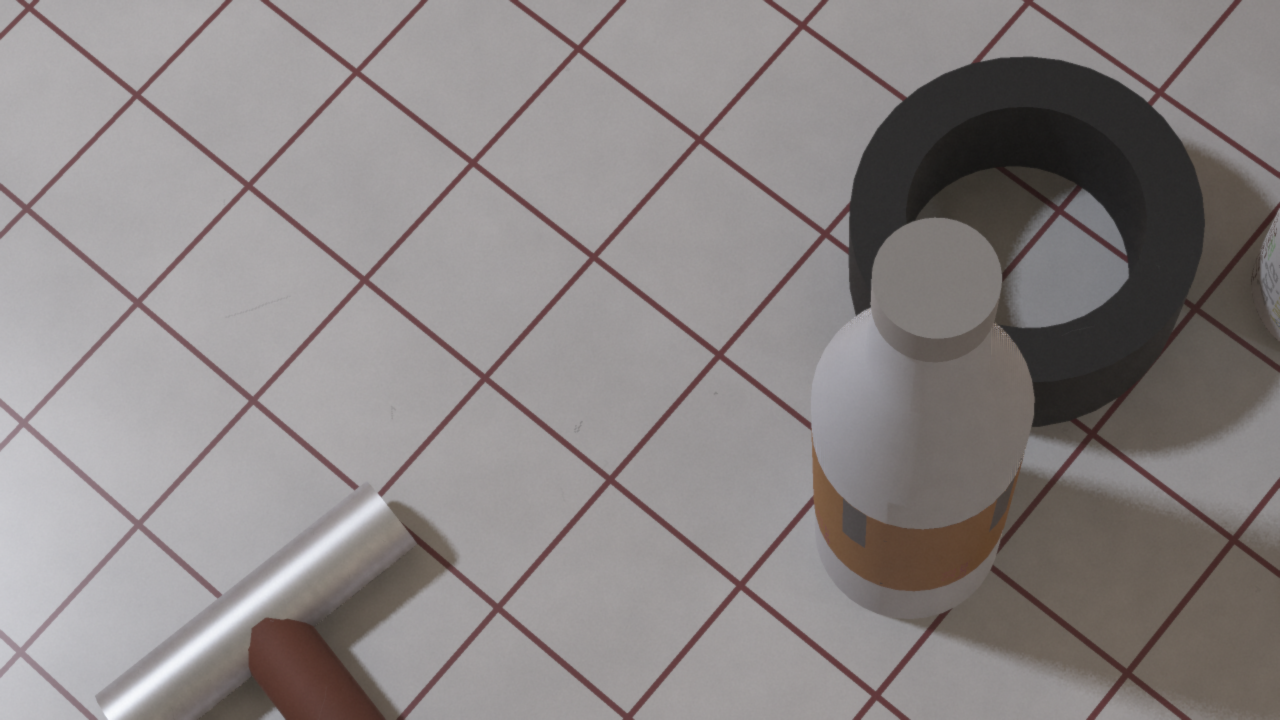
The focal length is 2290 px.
The bottle at [919, 426] is how far from the camera?
(A) 105.1 cm (B) 32.2 cm (C) 58.2 cm
(C)
Let me know the depth of point [1158, 572].
(A) 44.1 cm (B) 73.8 cm (C) 123.6 cm
(B)
Tell me how far into the scene point [1049, 402] sits, measured from the camera.
(A) 104.6 cm (B) 213.5 cm (C) 149.5 cm (D) 73.2 cm
(D)
Please tell me the depth of point [1073, 383] as seen from the camera.
(A) 44.7 cm (B) 71.8 cm
(B)
